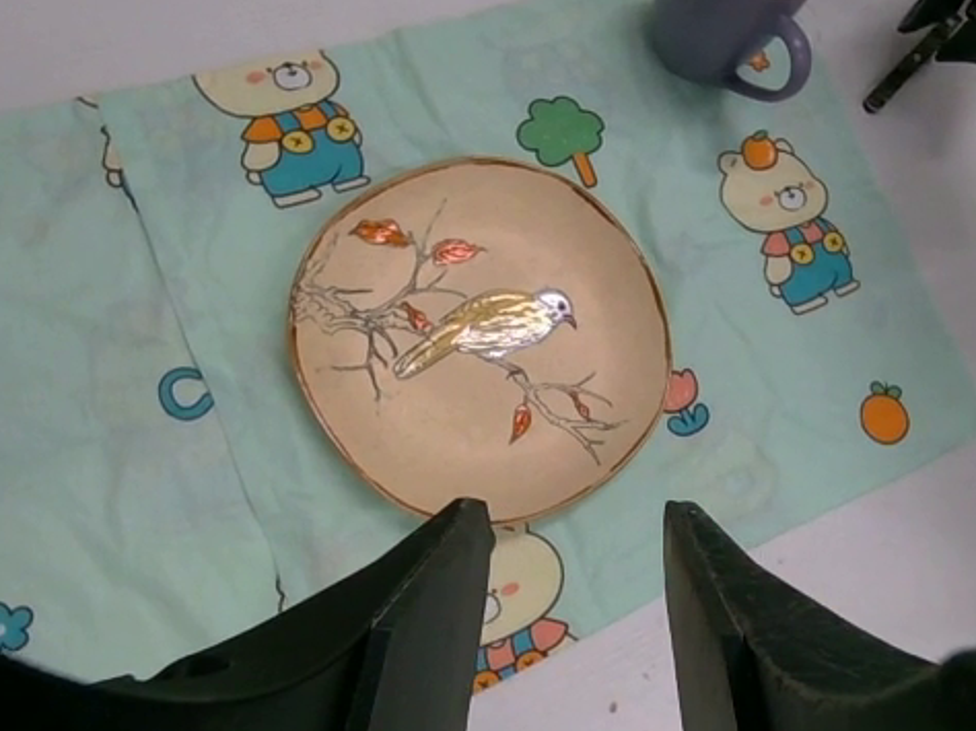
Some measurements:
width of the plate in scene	195 mm
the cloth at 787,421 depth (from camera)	487 mm
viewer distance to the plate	438 mm
